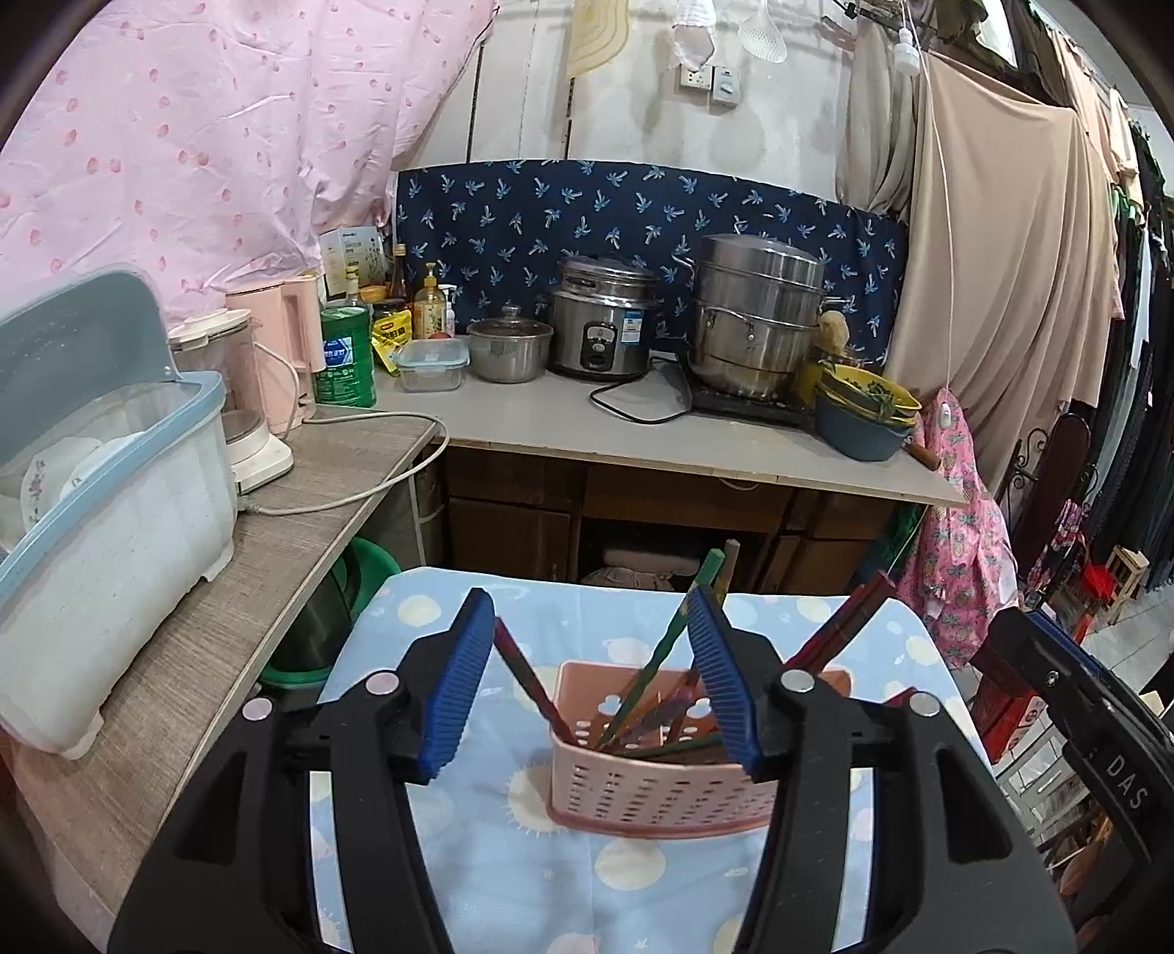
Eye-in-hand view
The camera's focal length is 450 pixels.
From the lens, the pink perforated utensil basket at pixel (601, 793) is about 22 cm away.
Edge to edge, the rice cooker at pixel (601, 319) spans 23 cm.
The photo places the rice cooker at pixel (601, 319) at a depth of 90 cm.
